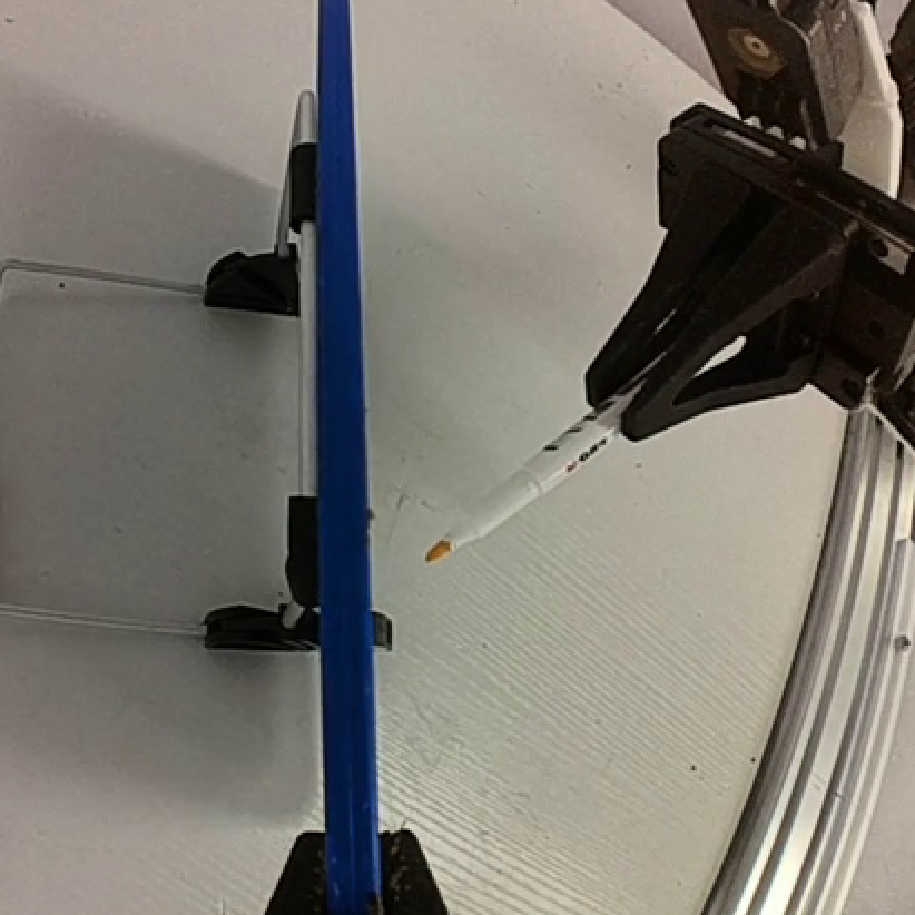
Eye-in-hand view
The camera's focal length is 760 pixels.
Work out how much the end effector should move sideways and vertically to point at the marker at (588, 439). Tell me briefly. 6.1 centimeters to the right and 0.8 centimeters up.
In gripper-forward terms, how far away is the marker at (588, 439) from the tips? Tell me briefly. 12.5 centimeters ahead.
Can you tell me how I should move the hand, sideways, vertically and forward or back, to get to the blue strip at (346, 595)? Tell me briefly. 0.2 centimeters to the left, 3.9 centimeters up and 0.7 centimeters forward in the hand's frame.
